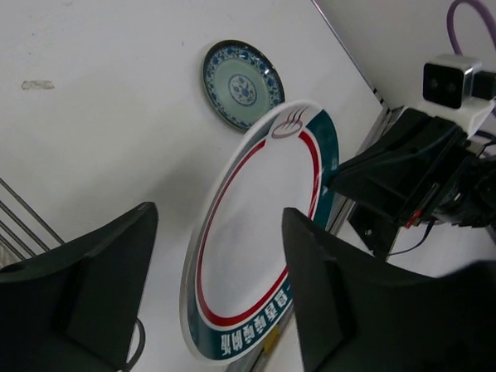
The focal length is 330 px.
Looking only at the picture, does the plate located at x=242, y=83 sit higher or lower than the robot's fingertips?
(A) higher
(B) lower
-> (A)
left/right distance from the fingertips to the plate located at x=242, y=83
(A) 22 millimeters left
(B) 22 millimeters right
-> (B)
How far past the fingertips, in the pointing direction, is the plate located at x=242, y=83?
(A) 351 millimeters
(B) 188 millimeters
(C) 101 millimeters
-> (A)
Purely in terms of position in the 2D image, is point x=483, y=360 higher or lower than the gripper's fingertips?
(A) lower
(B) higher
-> (A)
